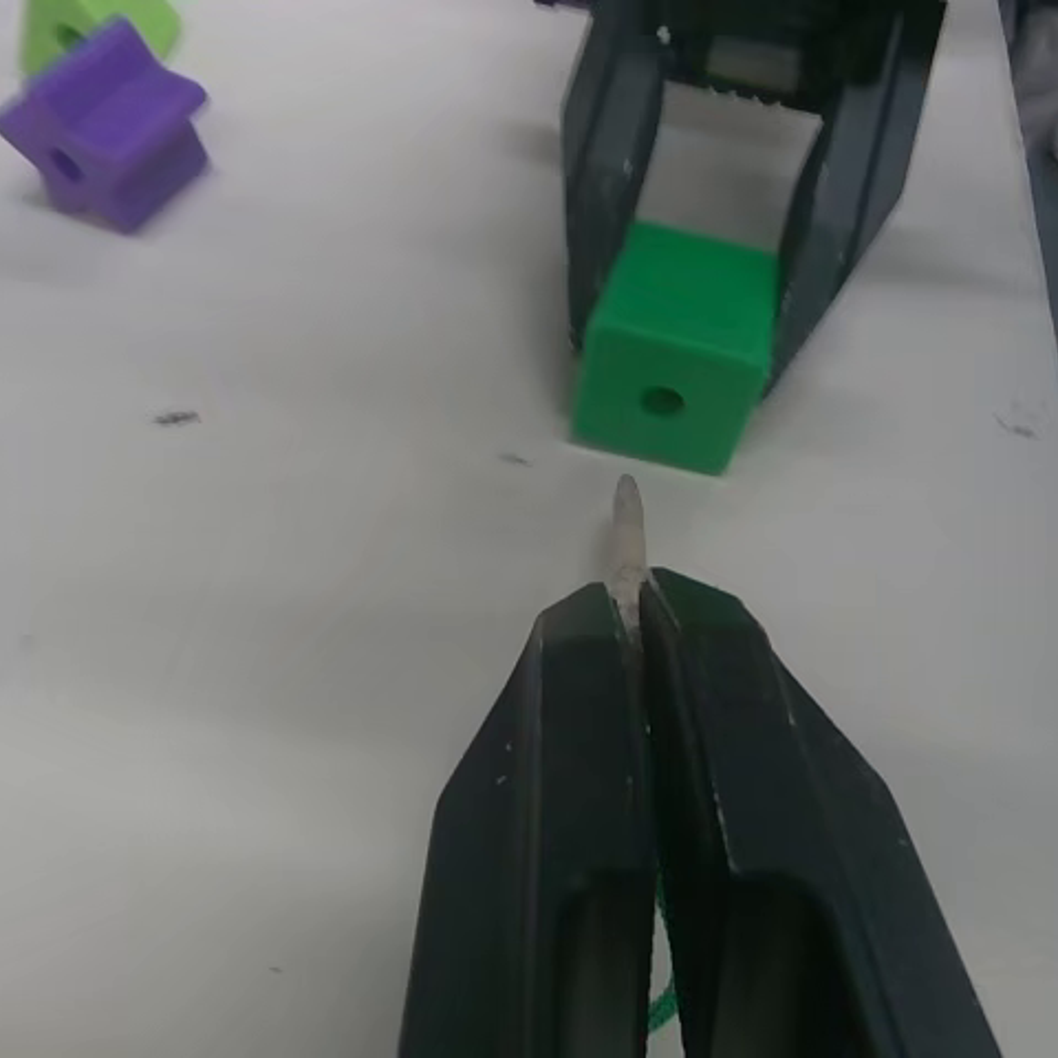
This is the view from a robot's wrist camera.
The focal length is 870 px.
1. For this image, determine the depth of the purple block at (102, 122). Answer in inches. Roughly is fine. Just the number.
7
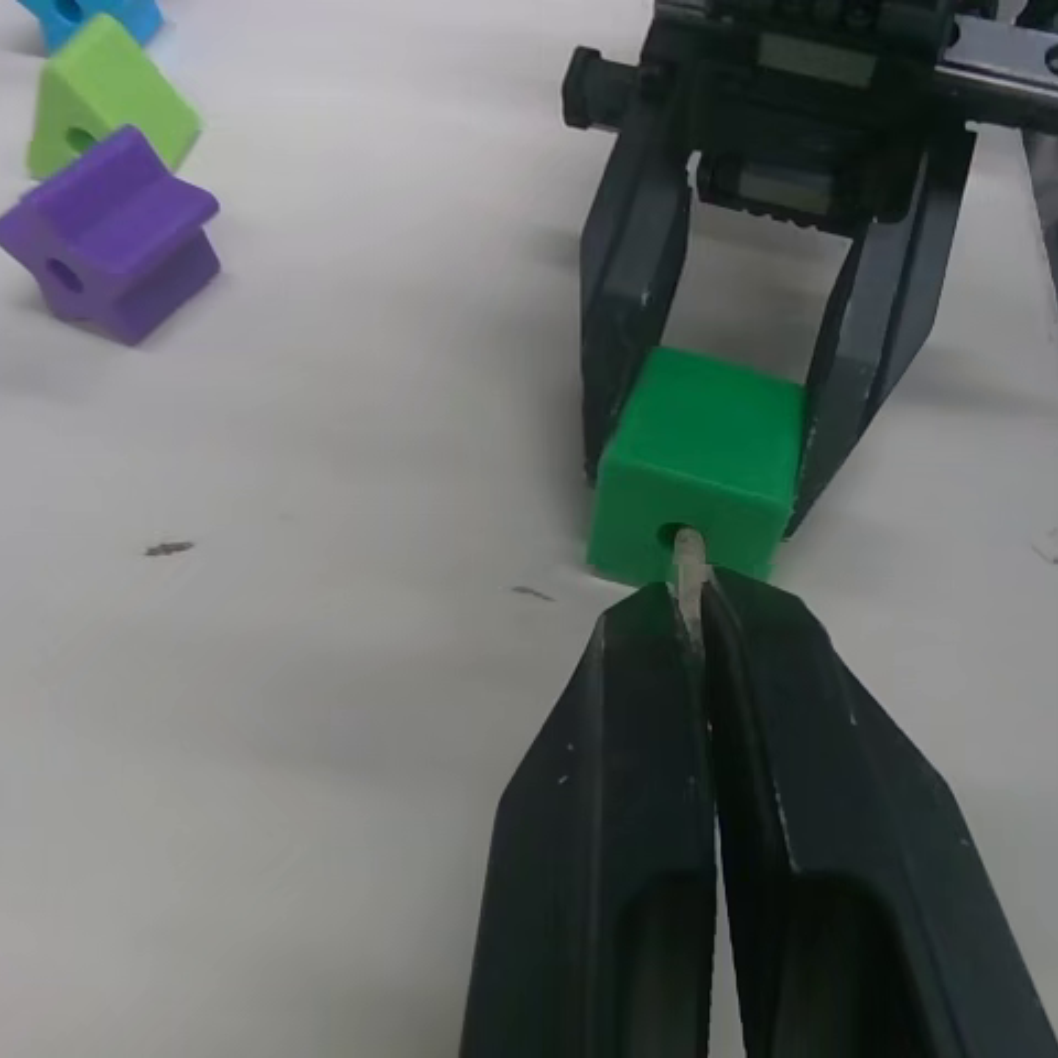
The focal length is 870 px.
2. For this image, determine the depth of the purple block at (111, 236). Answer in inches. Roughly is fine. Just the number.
6
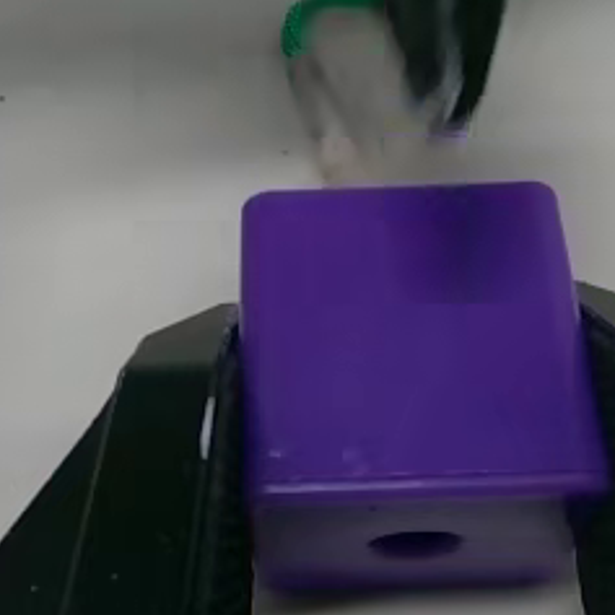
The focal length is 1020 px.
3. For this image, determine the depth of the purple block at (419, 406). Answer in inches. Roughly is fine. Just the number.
3
